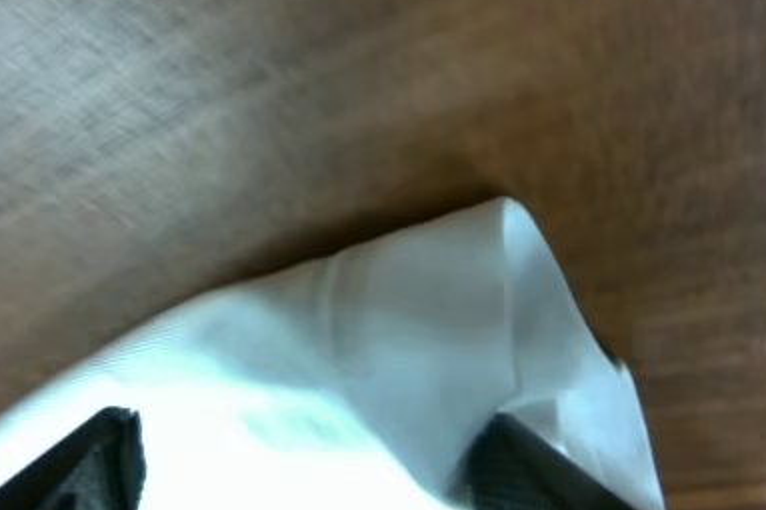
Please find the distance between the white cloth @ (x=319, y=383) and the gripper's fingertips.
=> About 0.9 centimeters
